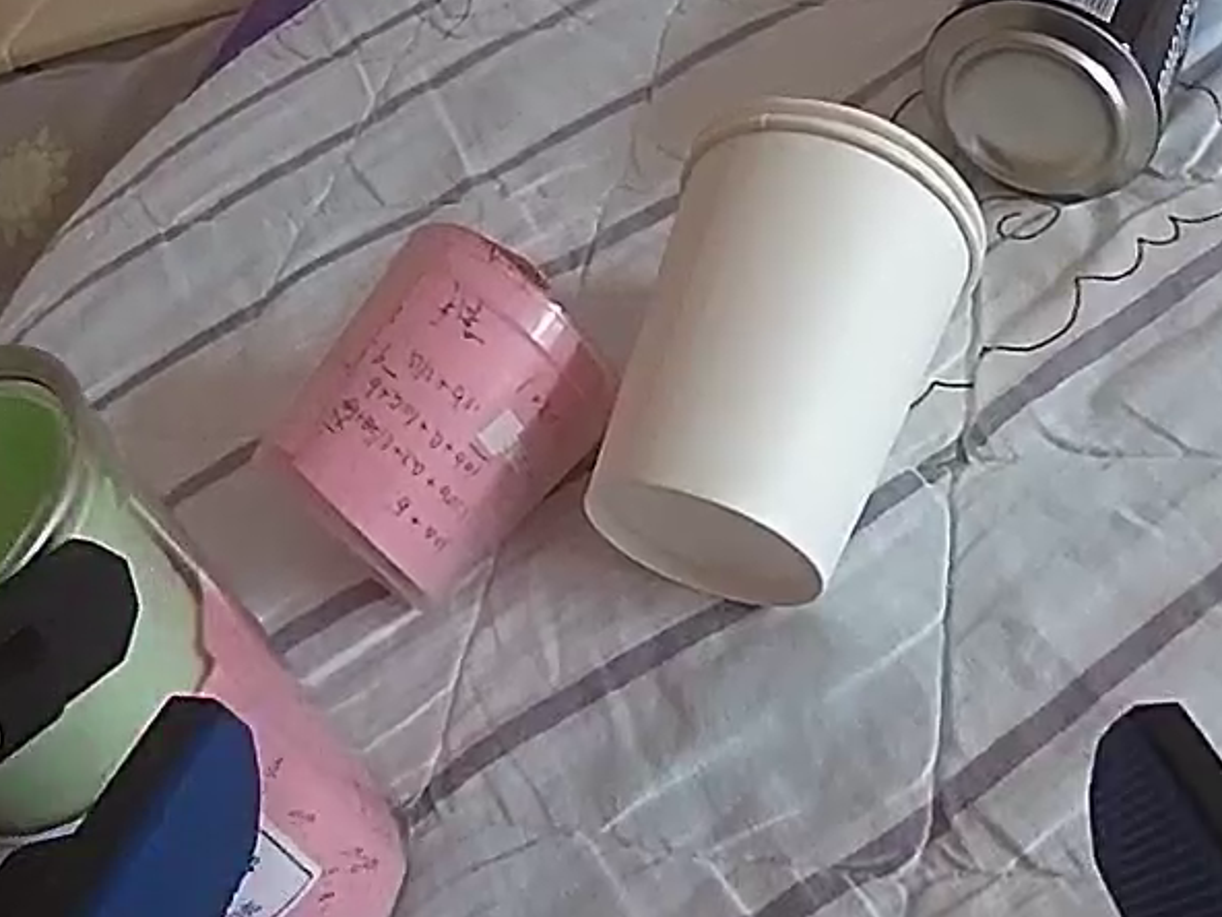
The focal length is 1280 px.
Rotating the image by a full turn, which half holds the blue can at pixel (1053, 58), left or right? Return JSON.
Answer: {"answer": "right"}
Of the blue can at pixel (1053, 58) or the white paper cup, which would a right-moving sweep hit last? Return JSON.
Answer: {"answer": "the blue can"}
Reading the picture downward from its upper edge, which comes last, the blue can at pixel (1053, 58) or the small pink can at pixel (457, 395)? Return JSON.
Answer: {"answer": "the small pink can"}
Were this image turned on its side clockwise, would the small pink can at pixel (457, 395) be shown below or above the white paper cup? Return JSON.
Answer: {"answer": "above"}
Would a line sliding down from the top of the photo reach the blue can at pixel (1053, 58) before the small pink can at pixel (457, 395)? Return JSON.
Answer: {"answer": "yes"}
